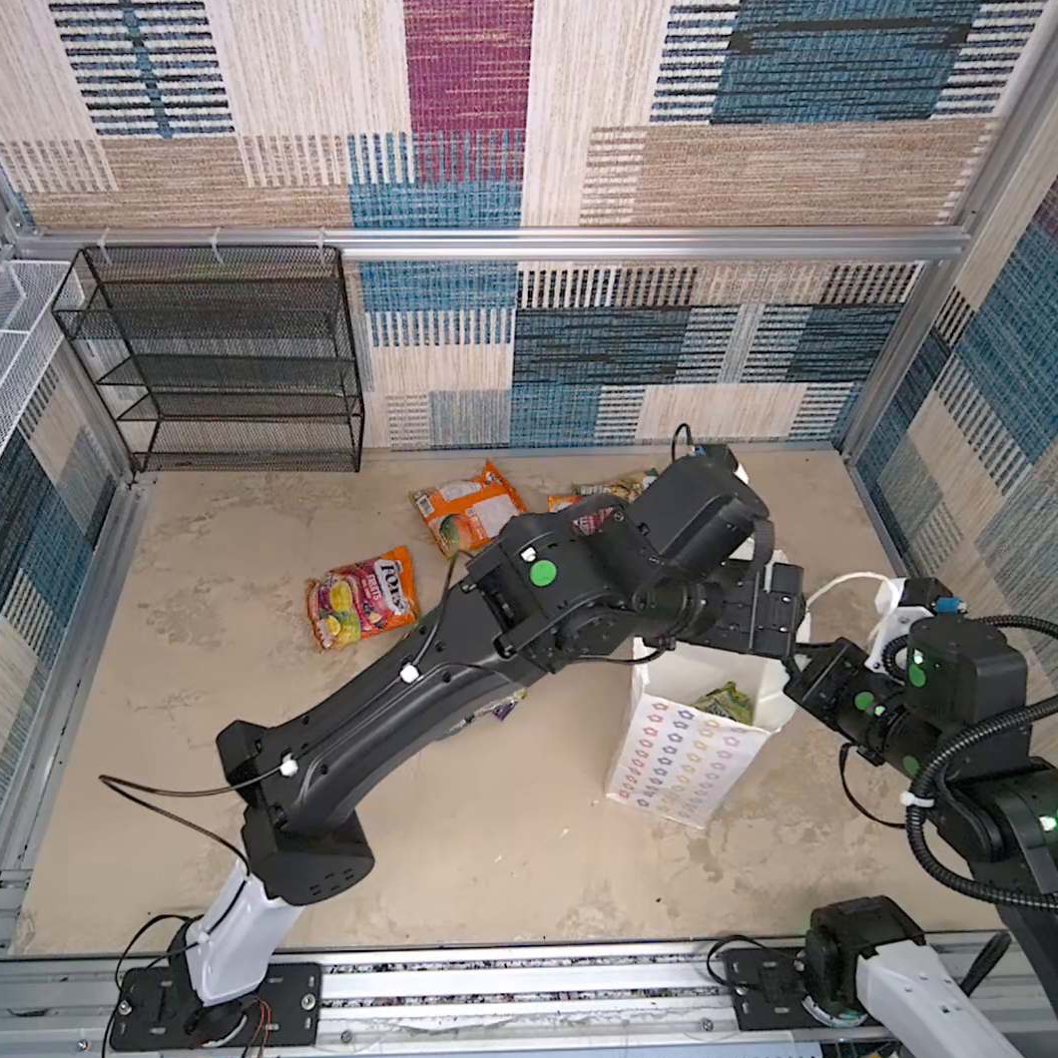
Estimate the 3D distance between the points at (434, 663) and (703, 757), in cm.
39.7
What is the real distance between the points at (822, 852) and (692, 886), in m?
0.157
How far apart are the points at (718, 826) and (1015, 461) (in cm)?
57.0
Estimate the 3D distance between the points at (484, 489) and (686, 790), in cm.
53.7
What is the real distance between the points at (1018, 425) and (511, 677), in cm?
82.7
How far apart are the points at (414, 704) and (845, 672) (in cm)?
38.4
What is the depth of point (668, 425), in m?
1.261
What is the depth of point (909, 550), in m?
1.143
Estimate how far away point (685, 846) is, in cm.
85.0
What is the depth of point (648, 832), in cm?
85.8
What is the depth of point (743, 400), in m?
1.233
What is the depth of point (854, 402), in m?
1.226
